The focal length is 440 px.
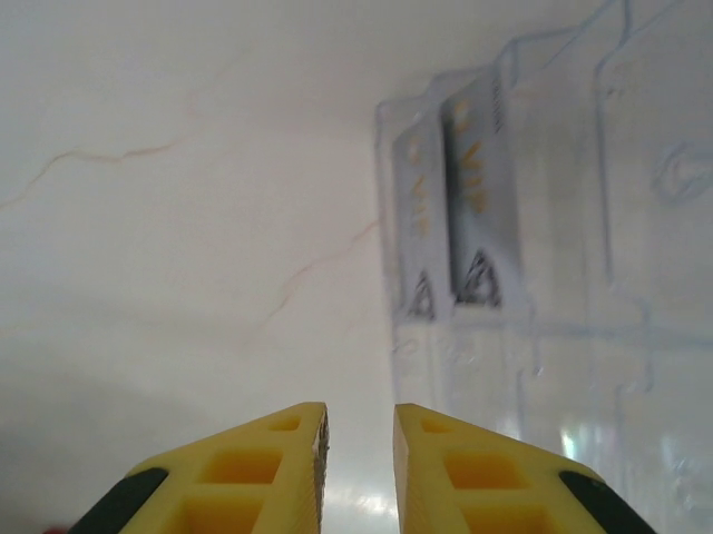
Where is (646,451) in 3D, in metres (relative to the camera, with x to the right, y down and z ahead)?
(0.142, 0.090, 0.211)

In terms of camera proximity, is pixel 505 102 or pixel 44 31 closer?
pixel 505 102

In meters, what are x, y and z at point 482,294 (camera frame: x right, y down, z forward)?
(0.052, 0.011, 0.176)

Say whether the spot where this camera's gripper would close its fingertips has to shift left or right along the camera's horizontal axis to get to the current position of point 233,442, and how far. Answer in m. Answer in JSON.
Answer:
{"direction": "left", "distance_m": 0.021}

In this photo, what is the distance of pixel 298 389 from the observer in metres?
0.234

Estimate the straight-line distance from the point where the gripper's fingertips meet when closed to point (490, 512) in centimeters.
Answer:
4.0

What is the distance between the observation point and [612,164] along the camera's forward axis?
0.190 metres

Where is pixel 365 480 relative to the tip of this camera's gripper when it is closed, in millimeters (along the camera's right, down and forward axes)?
(5, 79, 137)

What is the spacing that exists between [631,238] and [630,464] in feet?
0.368

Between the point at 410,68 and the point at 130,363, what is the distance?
22.1cm

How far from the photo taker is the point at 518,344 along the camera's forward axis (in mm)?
217

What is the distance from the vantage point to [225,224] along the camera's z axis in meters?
0.236

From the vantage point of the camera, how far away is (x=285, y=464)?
2.59 inches

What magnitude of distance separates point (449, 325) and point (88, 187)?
214 millimetres

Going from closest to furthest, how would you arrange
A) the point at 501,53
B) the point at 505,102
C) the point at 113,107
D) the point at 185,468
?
the point at 185,468 → the point at 505,102 → the point at 501,53 → the point at 113,107

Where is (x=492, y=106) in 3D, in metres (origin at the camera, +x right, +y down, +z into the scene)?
(0.057, -0.066, 0.178)

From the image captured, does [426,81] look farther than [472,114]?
Yes

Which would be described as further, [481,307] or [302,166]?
[302,166]

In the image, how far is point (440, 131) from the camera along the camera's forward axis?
0.614 ft

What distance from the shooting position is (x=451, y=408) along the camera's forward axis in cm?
22.3

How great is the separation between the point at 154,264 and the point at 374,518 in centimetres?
18.3

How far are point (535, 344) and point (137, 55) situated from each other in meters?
0.262

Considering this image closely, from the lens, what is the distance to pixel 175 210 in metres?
0.240

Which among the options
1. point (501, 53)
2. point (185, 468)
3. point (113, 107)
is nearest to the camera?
point (185, 468)

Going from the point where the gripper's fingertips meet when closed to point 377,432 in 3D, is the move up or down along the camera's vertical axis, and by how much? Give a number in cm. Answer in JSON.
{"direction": "down", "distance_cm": 5.3}

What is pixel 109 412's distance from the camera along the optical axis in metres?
0.250

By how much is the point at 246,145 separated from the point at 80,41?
11.5 centimetres
